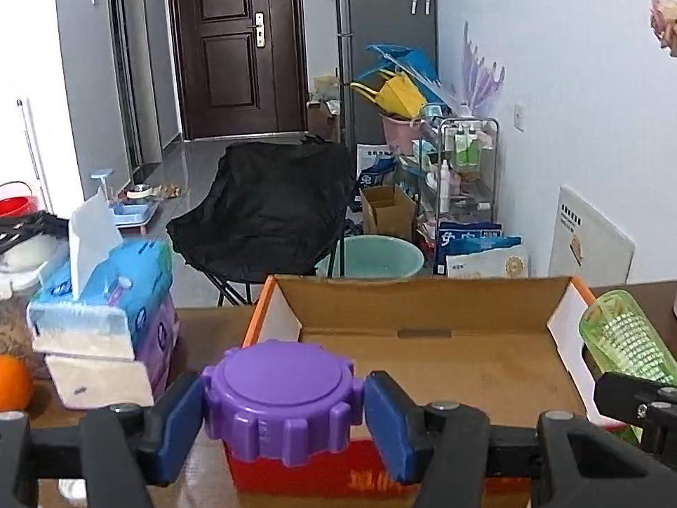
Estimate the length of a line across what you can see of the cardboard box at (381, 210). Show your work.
Physical size: about 22.4 cm
Edge pixels: (363, 208), (414, 215)
Size in pixels = sqrt((414 - 363)^2 + (215 - 208)^2) = 51 px
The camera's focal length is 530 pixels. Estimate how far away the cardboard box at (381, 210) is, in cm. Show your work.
Depth = focal length * physical size / size in pixels = 530 * 22.4 / 51 = 232.8 cm
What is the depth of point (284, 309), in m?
0.534
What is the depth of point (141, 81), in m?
3.713
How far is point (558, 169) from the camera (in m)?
1.435
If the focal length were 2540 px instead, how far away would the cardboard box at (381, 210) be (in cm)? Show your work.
Depth = focal length * physical size / size in pixels = 2540 * 22.4 / 51 = 1115.6 cm
